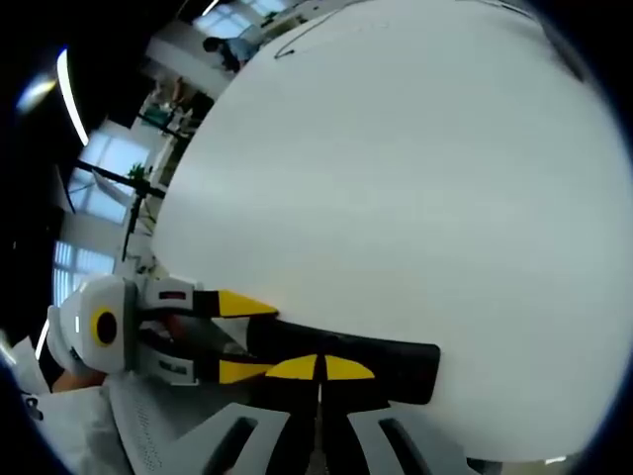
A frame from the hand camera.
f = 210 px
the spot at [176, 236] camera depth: 38.7 centimetres
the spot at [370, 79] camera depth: 18.3 centimetres
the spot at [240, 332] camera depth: 18.9 centimetres
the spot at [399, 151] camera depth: 14.7 centimetres
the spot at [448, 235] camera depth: 11.5 centimetres
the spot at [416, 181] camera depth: 13.4 centimetres
